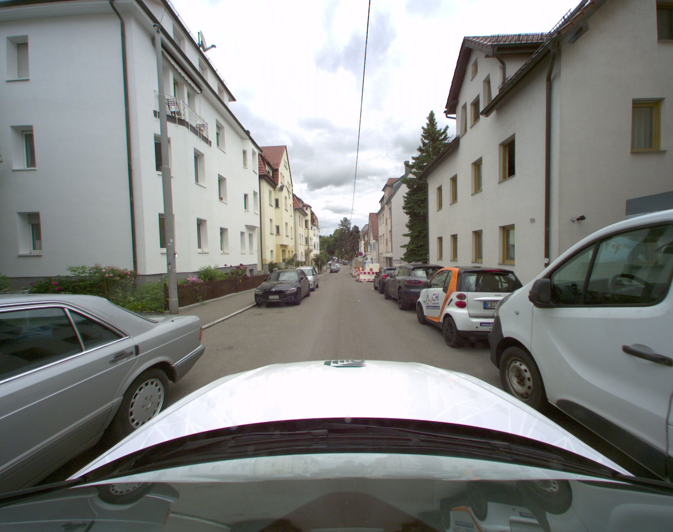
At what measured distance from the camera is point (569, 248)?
86.0 inches

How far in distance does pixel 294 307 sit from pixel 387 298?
14.5 feet

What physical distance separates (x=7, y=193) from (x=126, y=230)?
468 centimetres

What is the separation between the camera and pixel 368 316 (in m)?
7.55

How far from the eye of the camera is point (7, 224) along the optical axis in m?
9.57

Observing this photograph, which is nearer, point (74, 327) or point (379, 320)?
point (74, 327)

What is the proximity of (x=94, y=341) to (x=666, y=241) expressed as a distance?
14.0 feet

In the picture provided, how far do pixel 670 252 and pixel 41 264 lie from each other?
15567 mm

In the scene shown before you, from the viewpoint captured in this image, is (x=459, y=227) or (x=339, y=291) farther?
(x=339, y=291)

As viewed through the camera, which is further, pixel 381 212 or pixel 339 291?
pixel 381 212

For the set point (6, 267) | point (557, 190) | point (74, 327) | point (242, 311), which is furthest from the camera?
point (6, 267)

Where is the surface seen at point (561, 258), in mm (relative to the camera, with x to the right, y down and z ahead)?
(2006, -51, 2290)

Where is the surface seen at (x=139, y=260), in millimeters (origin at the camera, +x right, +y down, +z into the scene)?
(-7640, -146, 9548)

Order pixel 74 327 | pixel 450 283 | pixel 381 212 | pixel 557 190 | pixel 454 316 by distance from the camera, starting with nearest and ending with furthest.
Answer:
1. pixel 74 327
2. pixel 454 316
3. pixel 450 283
4. pixel 557 190
5. pixel 381 212

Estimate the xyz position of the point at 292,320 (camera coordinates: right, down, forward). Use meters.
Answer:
(-1.42, 1.60, 7.32)

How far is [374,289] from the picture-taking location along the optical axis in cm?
1694

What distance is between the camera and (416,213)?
23327mm

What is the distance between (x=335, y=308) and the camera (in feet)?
29.2

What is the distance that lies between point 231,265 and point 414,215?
640 inches

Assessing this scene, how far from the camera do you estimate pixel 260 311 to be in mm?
8973

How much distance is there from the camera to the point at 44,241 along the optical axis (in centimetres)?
954

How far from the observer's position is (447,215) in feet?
44.5

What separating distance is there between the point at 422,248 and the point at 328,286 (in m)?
9.12
